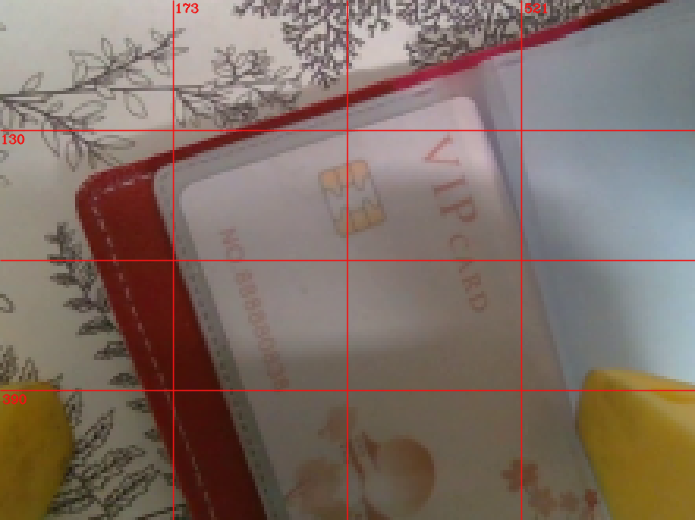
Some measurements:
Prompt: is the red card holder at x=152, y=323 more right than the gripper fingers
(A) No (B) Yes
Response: A

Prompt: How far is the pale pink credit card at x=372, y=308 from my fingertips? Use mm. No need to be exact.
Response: 19mm

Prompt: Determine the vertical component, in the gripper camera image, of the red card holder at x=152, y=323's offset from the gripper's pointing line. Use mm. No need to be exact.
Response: up 14mm

